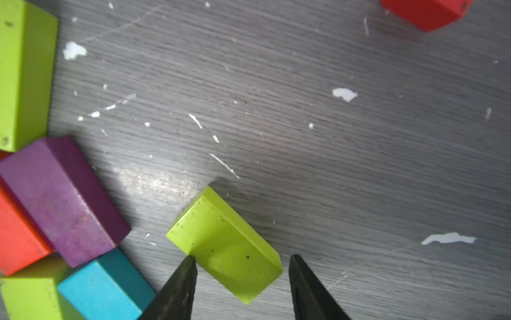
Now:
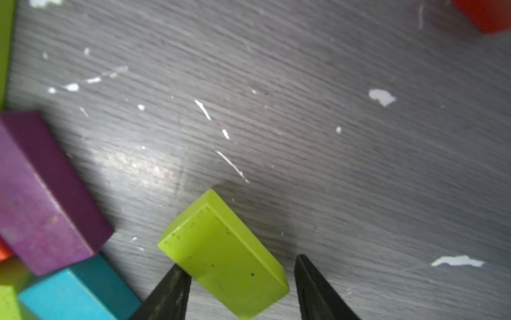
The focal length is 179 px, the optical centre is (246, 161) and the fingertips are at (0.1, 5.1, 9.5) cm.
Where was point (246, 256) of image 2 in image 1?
[240, 240]
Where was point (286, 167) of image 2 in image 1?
[270, 162]
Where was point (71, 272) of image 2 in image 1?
[98, 263]
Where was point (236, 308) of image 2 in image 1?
[237, 290]
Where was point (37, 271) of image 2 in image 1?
[72, 263]
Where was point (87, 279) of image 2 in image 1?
[111, 270]
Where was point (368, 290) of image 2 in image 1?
[364, 272]
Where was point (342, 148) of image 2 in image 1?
[317, 141]
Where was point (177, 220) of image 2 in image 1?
[181, 214]
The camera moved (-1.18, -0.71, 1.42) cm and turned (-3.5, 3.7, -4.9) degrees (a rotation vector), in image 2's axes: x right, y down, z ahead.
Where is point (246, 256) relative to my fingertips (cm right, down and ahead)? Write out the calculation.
Match in image 1: (240, 240)
Lens distortion: small
Corrected for the turn = (240, 240) rotated by (3.5, -3.7, 4.9) degrees = (223, 226)
Shift in y = 226 - 256 = -30 px
Pixels from centre = 226 - 161 = 65 px
Depth = (focal length * move down - pixels from centre * move ahead) / shift = (179 * (-0.71) - 65 * 1.42) / (-30) = (-127.09 - 92.3) / (-30) = -219.39 / (-30) = 7.3 cm
Right of the camera: about 0.0 cm
Down from the camera: about 3.6 cm
From the fingertips = (right, down, depth) - fingertips = (0.0, 3.6, 7.3) - (0.1, 5.1, 9.5) = (-0.1, -1.5, -2.2) cm
Would closing now pinch that exact spot? no
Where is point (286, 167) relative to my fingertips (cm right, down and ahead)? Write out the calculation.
Match in image 1: (270, 162)
Lens distortion: small
Corrected for the turn = (270, 162) rotated by (3.5, -3.7, 4.9) degrees = (259, 153)
Shift in x = 259 - 286 = -27 px
Pixels from centre = 259 - 246 = 13 px
Depth = (focal length * move right - pixels from centre * move ahead) / shift = (179 * (-1.18) - 13 * 1.42) / (-27) = (-211.22 - 18.46) / (-27) = -229.68 / (-27) = 8.5 cm
Right of the camera = (x - centre x) * depth / focal length = (286 - 246) * 8.5 / 179 = 1.9 cm
Down from the camera = (y - centre y) * depth / focal length = (167 - 161) * 8.5 / 179 = 0.3 cm
From the fingertips = (right, down, depth) - fingertips = (1.9, 0.3, 8.5) - (0.1, 5.1, 9.5) = (1.8, -4.8, -1.0) cm
Would closing now pinch that exact spot? no
